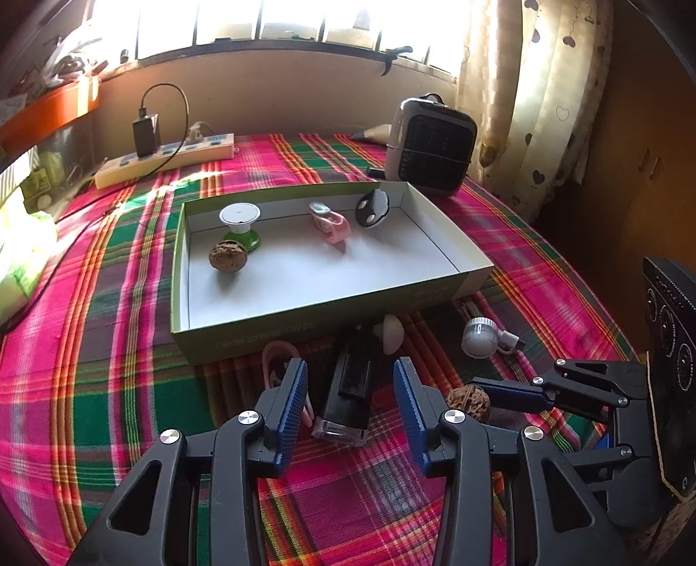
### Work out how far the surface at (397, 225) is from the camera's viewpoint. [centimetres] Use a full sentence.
The camera is separated from the surface at (397, 225) by 28.7 cm.

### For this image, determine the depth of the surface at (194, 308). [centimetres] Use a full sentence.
From where the picture was taken, the surface at (194, 308) is about 17.1 cm away.

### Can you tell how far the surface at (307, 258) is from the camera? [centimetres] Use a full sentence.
Measured from the camera, the surface at (307, 258) is 22.8 cm away.

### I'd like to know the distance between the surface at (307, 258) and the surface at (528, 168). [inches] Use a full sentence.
The real-world distance between the surface at (307, 258) and the surface at (528, 168) is approximately 35.4 in.

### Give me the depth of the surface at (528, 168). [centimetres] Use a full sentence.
Relative to the camera, the surface at (528, 168) sits at a depth of 72.2 cm.

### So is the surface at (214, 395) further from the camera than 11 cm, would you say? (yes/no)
yes

